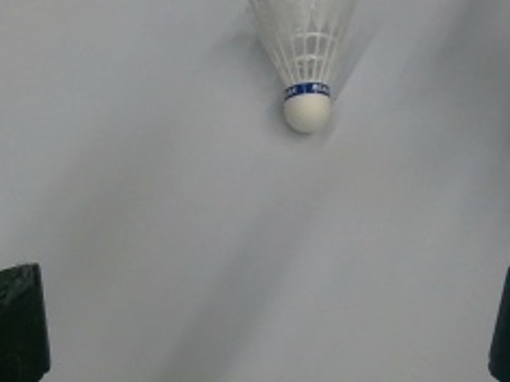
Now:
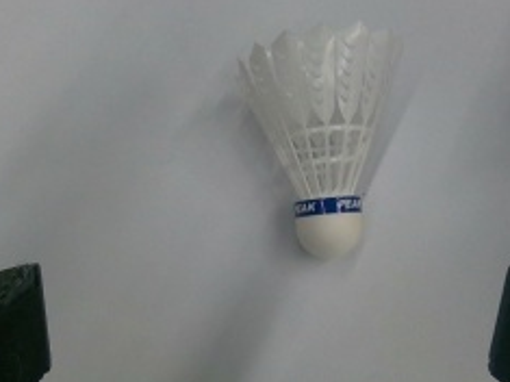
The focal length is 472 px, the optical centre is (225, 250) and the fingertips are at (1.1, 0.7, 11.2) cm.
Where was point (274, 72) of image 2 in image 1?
out of view
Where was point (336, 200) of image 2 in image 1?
[311, 84]
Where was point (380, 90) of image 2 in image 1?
[343, 11]
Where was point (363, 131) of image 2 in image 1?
[330, 39]
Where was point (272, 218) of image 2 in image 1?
[269, 109]
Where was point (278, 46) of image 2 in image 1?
out of view
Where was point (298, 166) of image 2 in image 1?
[286, 64]
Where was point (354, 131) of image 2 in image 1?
[324, 38]
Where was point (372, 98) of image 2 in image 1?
[336, 16]
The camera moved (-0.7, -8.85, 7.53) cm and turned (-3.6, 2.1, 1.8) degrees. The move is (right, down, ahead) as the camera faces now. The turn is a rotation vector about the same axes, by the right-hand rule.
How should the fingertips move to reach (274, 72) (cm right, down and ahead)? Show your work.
In image 1: out of view, so can't triangulate
Estimated depth ≈ 17.1 cm
Right of the camera = (x − centre x) × depth / focal length = (274 − 225) × 17.1 / 472 = 1.8 cm
Down from the camera = (y − centre y) × depth / focal length = (72 − 250) × 17.1 / 472 = -6.4 cm
From the fingertips = (right, down, depth) − fingertips = (1.8, -6.4, 17.1) − (1.1, 0.7, 11.2) = (0.7, -7.1, 5.9) cm
Between the fingers? no
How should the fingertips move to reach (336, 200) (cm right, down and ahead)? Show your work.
In image 1: (311, 84)
Lens distortion: small
With the camera's turn undone = (311, 84) rotated by (3.6, -2.1, -1.8) degrees = (289, 49)
Shift in y = 49 − 200 = -151 px
Pixels from centre = 49 − 250 = -201 px
Depth = (focal length × move down − pixels from centre × move ahead) / shift = (472 × (-8.85) − (-201) × 7.53) / (-151) = (-4177.2 − (-1513.53)) / (-151) = -2663.67 / (-151) = 17.6 cm
Right of the camera = (x − centre x) × depth / focal length = (336 − 225) × 17.6 / 472 = 4.1 cm
Down from the camera = (y − centre y) × depth / focal length = (200 − 250) × 17.6 / 472 = -1.9 cm
From the fingertips = (right, down, depth) − fingertips = (4.1, -1.9, 17.6) − (1.1, 0.7, 11.2) = (3.0, -2.6, 6.4) cm
Between the fingers? no
